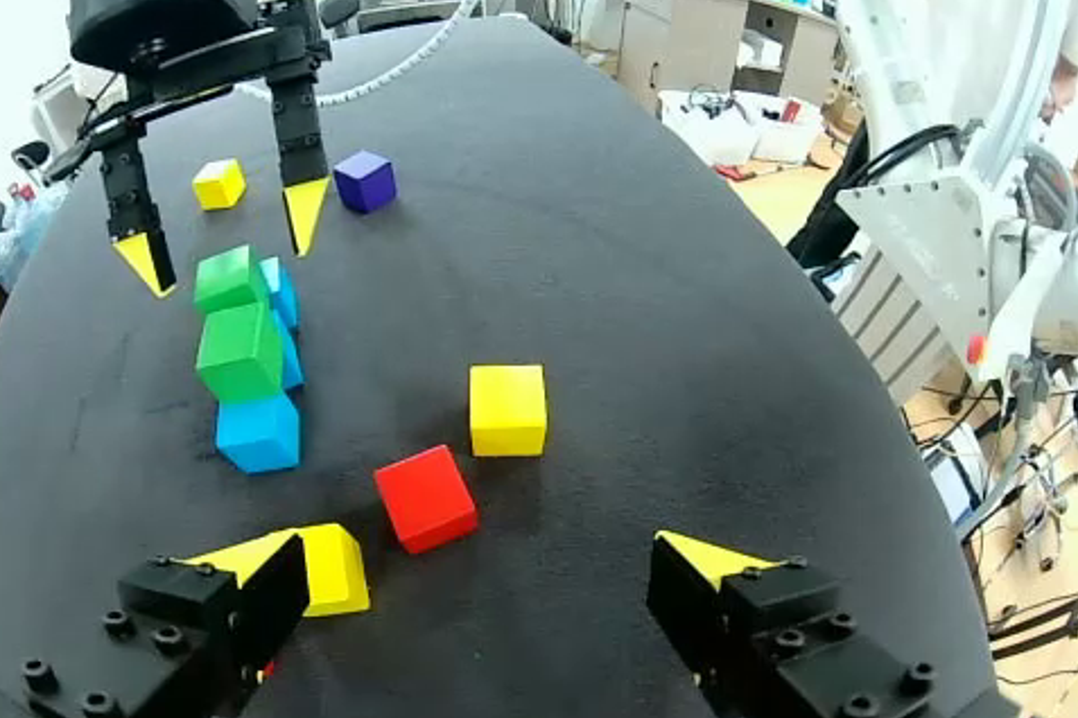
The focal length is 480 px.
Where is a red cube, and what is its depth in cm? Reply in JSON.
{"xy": [421, 488], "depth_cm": 17.3}
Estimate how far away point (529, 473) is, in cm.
20.5
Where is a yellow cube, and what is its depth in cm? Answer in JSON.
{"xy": [507, 393], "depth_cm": 19.4}
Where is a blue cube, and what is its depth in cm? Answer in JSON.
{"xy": [256, 434], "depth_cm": 18.6}
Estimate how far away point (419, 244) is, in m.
0.295
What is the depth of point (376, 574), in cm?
18.1
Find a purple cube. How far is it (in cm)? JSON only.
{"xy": [367, 174], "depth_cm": 29.3}
